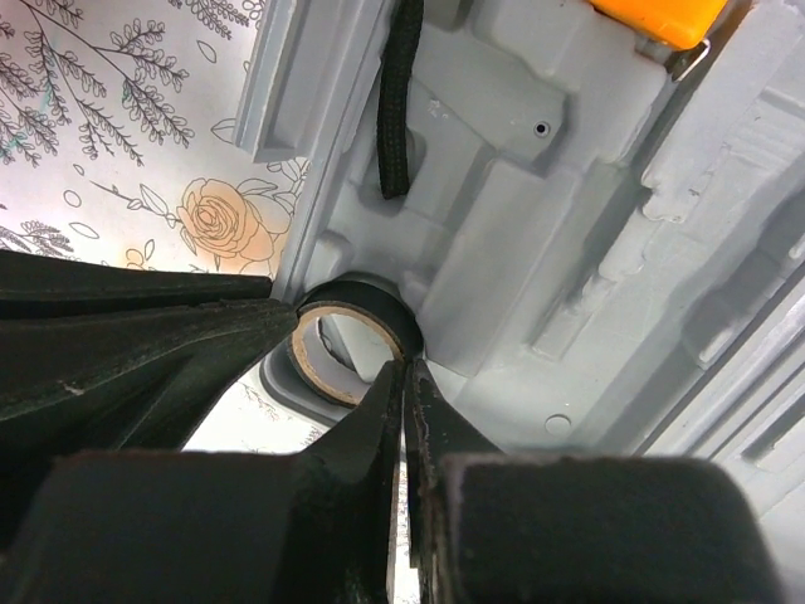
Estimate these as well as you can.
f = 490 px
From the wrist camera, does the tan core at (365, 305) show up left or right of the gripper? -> Left.
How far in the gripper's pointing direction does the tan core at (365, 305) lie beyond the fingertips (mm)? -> 10 mm.
